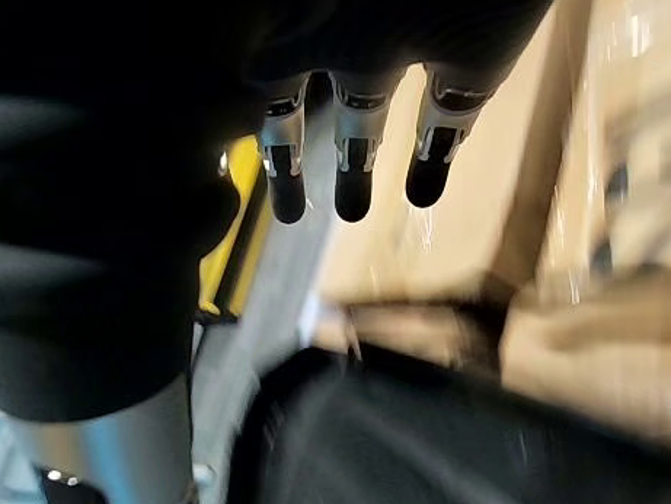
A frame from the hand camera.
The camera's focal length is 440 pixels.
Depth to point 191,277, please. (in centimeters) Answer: 7.7 cm
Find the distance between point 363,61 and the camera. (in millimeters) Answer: 71 mm
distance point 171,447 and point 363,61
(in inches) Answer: 3.4 in
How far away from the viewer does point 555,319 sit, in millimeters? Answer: 221 mm
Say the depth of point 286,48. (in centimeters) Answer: 6.2 cm
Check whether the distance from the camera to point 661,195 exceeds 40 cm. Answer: no
